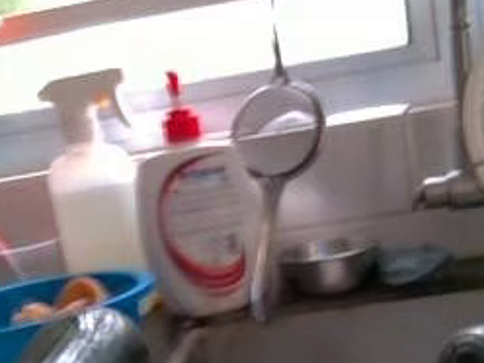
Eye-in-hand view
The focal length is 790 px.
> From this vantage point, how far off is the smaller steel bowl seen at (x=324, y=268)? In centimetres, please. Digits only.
60.6
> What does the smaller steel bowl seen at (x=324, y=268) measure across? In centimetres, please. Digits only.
7.0
